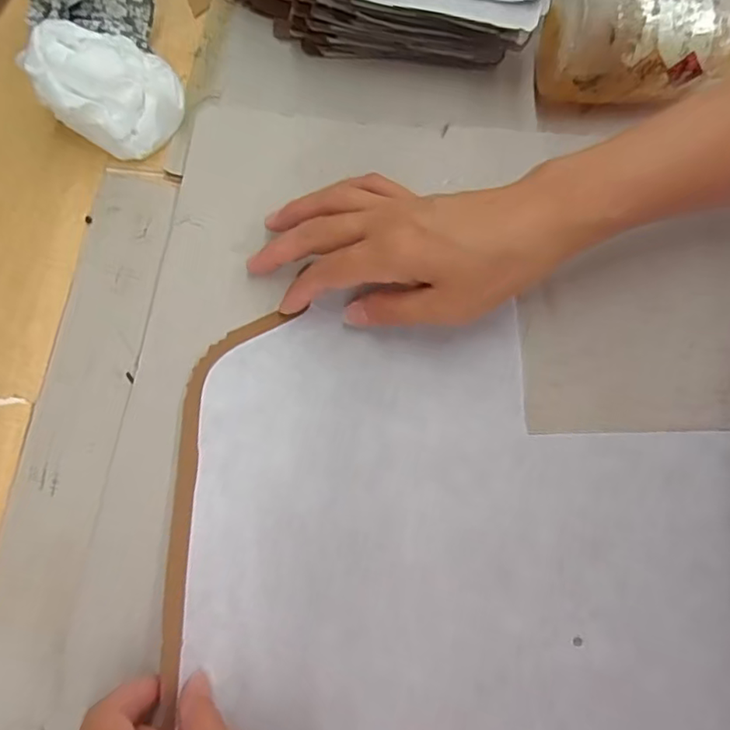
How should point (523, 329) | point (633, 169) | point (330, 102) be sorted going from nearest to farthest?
point (633, 169), point (523, 329), point (330, 102)

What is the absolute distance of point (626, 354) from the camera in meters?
0.331

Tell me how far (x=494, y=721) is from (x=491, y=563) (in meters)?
0.071

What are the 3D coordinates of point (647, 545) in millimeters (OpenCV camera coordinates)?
(142, 91, 296)

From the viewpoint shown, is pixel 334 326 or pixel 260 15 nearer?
pixel 334 326

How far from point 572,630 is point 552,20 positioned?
348 millimetres

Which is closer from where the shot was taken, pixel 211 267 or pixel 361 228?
pixel 361 228

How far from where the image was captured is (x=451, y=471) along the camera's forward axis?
310mm

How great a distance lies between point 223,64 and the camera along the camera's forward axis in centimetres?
39.4

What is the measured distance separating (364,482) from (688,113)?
9.43 inches

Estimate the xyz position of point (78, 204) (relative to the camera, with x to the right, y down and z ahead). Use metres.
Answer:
(-0.182, -0.102, 0.361)

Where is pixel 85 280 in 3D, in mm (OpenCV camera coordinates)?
(-169, -51, 344)

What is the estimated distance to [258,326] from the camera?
338mm

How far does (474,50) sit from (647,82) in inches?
4.12

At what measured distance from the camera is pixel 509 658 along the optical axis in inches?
11.10

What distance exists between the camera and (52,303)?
1.112 ft

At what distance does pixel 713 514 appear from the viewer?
299 mm

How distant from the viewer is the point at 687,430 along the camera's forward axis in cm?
31.6

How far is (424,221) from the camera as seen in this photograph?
288 mm

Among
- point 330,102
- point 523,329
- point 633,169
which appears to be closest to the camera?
point 633,169

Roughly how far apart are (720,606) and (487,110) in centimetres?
31.2

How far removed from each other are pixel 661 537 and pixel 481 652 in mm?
108

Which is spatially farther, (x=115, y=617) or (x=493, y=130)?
(x=493, y=130)
